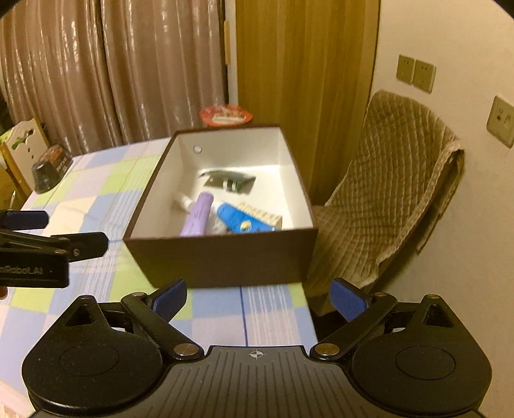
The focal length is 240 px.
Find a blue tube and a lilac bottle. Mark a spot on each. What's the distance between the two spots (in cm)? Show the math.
Blue tube: at (240, 222), depth ≈ 35.8 cm
Lilac bottle: at (195, 225), depth ≈ 37.6 cm
Difference across the image ≈ 7.3 cm
Depth difference = 37.6 − 35.8 = 1.8 cm
Distance = √(difference across the image² + depth difference²) = √(7.3² + 1.8²) = 7.5 cm
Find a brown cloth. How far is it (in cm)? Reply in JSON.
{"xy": [402, 176], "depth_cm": 57.3}
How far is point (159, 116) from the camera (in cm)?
146.3
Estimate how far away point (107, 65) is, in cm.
107.8
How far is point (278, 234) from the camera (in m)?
0.270
